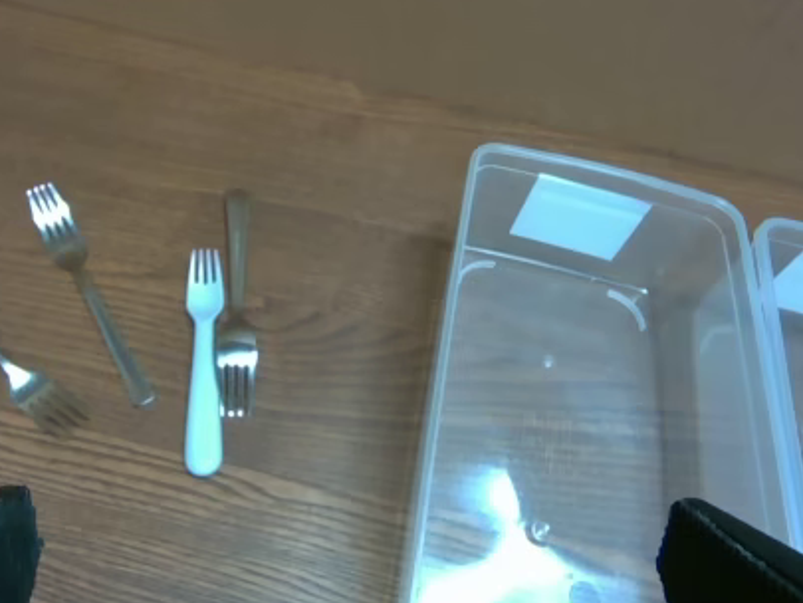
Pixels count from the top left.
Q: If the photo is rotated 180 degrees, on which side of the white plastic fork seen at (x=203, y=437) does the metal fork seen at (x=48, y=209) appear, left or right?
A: right
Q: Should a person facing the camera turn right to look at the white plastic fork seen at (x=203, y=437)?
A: yes
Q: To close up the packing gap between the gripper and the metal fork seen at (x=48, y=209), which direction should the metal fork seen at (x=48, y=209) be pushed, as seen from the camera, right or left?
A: right
